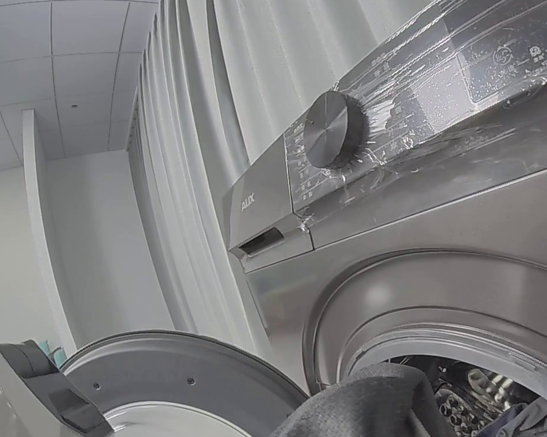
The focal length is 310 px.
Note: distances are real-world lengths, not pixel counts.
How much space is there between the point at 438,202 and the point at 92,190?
4751mm

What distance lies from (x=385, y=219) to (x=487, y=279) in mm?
83

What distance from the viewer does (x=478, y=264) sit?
6.32 inches

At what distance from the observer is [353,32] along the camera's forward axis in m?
0.822

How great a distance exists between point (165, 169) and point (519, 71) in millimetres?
1975

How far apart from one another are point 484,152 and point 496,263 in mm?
69

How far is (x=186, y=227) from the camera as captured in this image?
1731 millimetres

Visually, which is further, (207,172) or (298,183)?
(207,172)

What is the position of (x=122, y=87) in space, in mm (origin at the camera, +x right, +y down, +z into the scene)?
(-1739, -1423, 3286)

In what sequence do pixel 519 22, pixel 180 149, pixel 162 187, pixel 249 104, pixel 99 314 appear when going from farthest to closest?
pixel 99 314 → pixel 162 187 → pixel 180 149 → pixel 249 104 → pixel 519 22

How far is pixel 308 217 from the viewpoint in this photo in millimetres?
287

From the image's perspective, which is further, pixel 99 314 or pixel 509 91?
pixel 99 314

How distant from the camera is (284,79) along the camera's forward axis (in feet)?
3.554

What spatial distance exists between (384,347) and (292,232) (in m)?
0.147

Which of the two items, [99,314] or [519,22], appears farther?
[99,314]

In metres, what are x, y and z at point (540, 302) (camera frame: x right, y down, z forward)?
(0.152, 0.049, 0.128)

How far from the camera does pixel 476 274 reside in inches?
6.47

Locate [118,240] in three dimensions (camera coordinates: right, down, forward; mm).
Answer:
(-2058, 268, 4017)

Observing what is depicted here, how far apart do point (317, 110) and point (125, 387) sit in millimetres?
389

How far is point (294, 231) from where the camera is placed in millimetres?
316

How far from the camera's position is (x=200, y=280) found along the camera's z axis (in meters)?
1.717

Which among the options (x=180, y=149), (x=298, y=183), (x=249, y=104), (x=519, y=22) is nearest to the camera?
(x=519, y=22)

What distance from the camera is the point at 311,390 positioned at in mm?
389
